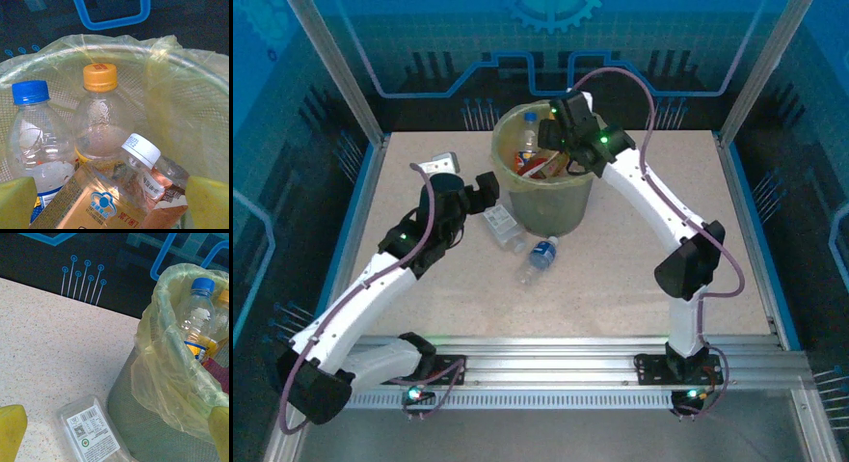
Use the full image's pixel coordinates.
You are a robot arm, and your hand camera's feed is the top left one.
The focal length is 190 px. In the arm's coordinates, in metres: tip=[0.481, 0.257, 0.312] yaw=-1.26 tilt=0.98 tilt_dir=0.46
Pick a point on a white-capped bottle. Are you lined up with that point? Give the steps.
White-capped bottle: pixel (145, 164)
Spot straight below the gripper: (122, 194)
Gap right in the picture ≈ 0.016 m
Gap up in the picture ≈ 0.024 m
Picture right, in the arm's axes = (cos(yaw), sin(yaw)) = (cos(-1.26), sin(-1.26)) = (0.306, -0.952)
Picture up, in the arm's axes = (-sin(yaw), cos(yaw)) = (0.952, 0.306)
Move = gap right × picture right + gap up × picture up = 0.016 × (0.306, -0.952) + 0.024 × (0.952, 0.306) = (0.028, -0.008) m
Goal = tip + move = (0.481, 0.257) + (0.028, -0.008) = (0.509, 0.249) m
Length of the move = √(0.028² + (-0.008)²) = 0.029 m
Lined up (within 0.02 m)? 0.029 ≥ 0.02, so no
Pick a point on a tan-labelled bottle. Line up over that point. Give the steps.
Tan-labelled bottle: pixel (93, 202)
Spot straight below the gripper: (122, 194)
Gap right in the picture ≈ -0.019 m
Gap up in the picture ≈ -0.004 m
Picture right, in the arm's axes = (cos(yaw), sin(yaw)) = (cos(-1.26), sin(-1.26)) = (0.306, -0.952)
Picture up, in the arm's axes = (-sin(yaw), cos(yaw)) = (0.952, 0.306)
Move = gap right × picture right + gap up × picture up = -0.019 × (0.306, -0.952) + (-0.004) × (0.952, 0.306) = (-0.010, 0.017) m
Goal = tip + move = (0.481, 0.257) + (-0.010, 0.017) = (0.471, 0.274) m
Length of the move = √((-0.010)² + 0.017²) = 0.01972 m
Already lined up (within 0.02 m)? 0.01972 < 0.02, so yes
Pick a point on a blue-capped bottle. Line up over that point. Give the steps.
Blue-capped bottle: pixel (33, 138)
Spot straight below the gripper: (122, 194)
Gap right in the picture ≈ -0.077 m
Gap up in the picture ≈ 0.048 m
Picture right, in the arm's axes = (cos(yaw), sin(yaw)) = (cos(-1.26), sin(-1.26)) = (0.306, -0.952)
Picture up, in the arm's axes = (-sin(yaw), cos(yaw)) = (0.952, 0.306)
Move = gap right × picture right + gap up × picture up = -0.077 × (0.306, -0.952) + 0.048 × (0.952, 0.306) = (0.022, 0.088) m
Goal = tip + move = (0.481, 0.257) + (0.022, 0.088) = (0.503, 0.345) m
Length of the move = √(0.022² + 0.088²) = 0.091 m
Already lined up (within 0.02 m)? 0.091 ≥ 0.02, so no
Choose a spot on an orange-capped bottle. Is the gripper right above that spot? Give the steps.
Orange-capped bottle: pixel (99, 119)
Spot straight below the gripper: (122, 194)
Gap right in the picture ≈ -0.022 m
Gap up in the picture ≈ 0.069 m
Picture right, in the arm's axes = (cos(yaw), sin(yaw)) = (cos(-1.26), sin(-1.26)) = (0.306, -0.952)
Picture up, in the arm's axes = (-sin(yaw), cos(yaw)) = (0.952, 0.306)
Move = gap right × picture right + gap up × picture up = -0.022 × (0.306, -0.952) + 0.069 × (0.952, 0.306) = (0.059, 0.042) m
Goal = tip + move = (0.481, 0.257) + (0.059, 0.042) = (0.540, 0.299) m
Length of the move = √(0.059² + 0.042²) = 0.072 m
Lined up (within 0.02 m)? 0.072 ≥ 0.02, so no
